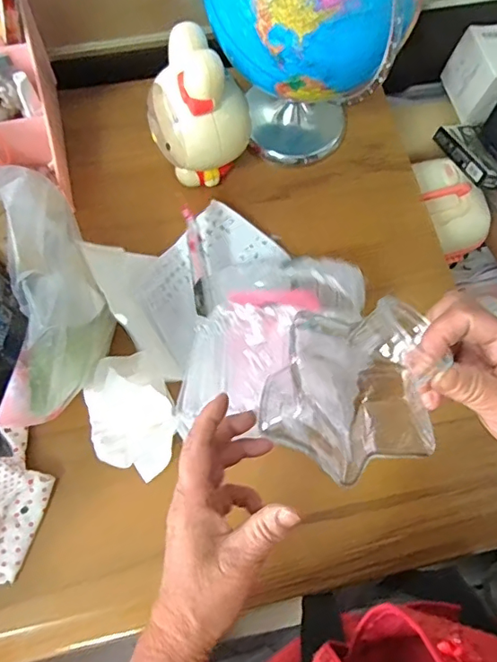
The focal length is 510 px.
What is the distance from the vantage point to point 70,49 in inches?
26.83

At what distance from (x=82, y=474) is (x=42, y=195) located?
0.296 meters

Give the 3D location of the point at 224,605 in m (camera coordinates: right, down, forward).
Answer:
(-0.014, 0.163, 0.304)

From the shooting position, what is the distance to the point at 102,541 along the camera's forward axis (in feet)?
1.845

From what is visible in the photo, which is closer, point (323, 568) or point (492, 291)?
point (323, 568)

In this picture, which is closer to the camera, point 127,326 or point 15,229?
point 15,229

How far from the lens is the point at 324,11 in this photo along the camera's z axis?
451mm

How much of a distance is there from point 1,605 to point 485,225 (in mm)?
834

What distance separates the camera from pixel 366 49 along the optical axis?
0.486m

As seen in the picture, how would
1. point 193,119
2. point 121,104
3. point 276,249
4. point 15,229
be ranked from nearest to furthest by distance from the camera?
1. point 15,229
2. point 193,119
3. point 276,249
4. point 121,104

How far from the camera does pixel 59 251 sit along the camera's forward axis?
19.14 inches

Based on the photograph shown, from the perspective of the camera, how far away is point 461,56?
0.828 meters

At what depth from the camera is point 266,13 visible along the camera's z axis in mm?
460

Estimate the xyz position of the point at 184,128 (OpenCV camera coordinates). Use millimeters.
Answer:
(-71, -222, 564)

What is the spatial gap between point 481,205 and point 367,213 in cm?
29.0

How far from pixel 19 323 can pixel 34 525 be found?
22.7 centimetres

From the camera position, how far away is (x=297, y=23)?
0.458 metres

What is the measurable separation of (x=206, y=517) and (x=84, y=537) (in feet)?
0.984

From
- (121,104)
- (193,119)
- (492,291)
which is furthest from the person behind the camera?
(492,291)

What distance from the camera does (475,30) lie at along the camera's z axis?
802 millimetres

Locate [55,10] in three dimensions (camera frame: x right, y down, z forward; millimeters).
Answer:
(-246, -408, 652)

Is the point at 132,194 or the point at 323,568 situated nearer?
the point at 323,568

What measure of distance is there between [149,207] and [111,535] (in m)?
0.402
